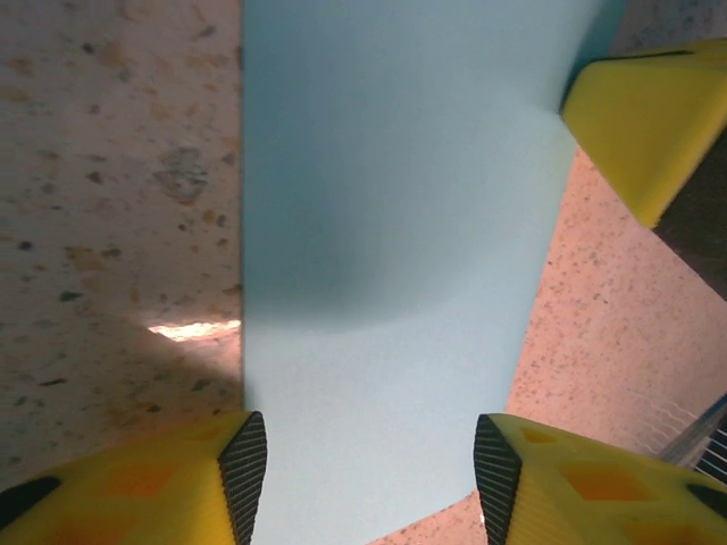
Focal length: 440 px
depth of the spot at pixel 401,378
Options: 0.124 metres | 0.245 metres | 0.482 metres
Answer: 0.124 metres
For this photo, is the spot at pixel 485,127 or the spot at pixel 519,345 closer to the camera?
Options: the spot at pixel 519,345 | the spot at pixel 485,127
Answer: the spot at pixel 485,127
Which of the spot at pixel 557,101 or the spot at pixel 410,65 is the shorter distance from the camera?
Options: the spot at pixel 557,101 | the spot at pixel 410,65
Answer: the spot at pixel 410,65
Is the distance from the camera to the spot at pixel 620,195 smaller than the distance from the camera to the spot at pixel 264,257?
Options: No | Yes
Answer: No
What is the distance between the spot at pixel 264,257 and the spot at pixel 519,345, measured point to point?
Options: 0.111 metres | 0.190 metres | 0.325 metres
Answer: 0.111 metres
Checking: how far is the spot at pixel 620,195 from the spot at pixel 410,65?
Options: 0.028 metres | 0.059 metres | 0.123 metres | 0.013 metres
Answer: 0.059 metres
